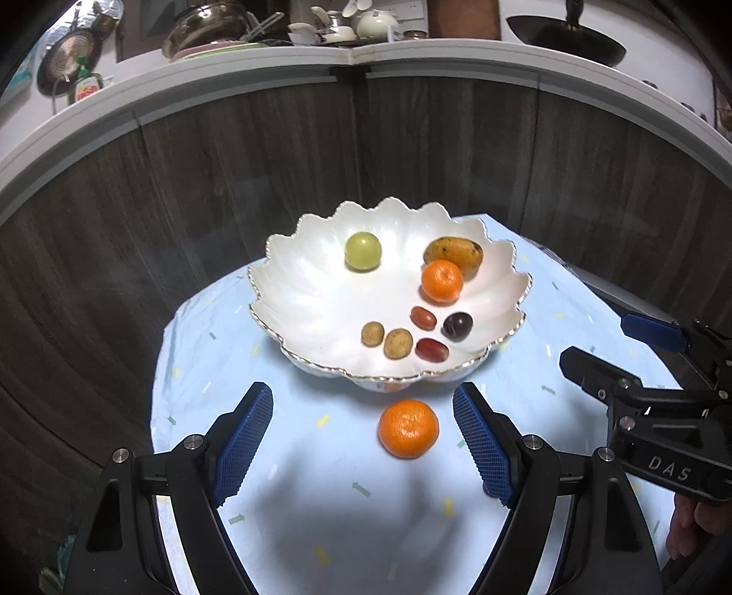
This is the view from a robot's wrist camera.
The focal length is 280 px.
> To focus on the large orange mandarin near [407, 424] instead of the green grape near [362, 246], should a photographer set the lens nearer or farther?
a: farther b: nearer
b: nearer
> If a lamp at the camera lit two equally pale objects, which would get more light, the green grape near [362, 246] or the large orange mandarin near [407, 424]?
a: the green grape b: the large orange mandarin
b: the large orange mandarin
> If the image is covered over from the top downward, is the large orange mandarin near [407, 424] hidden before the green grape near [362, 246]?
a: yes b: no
b: no
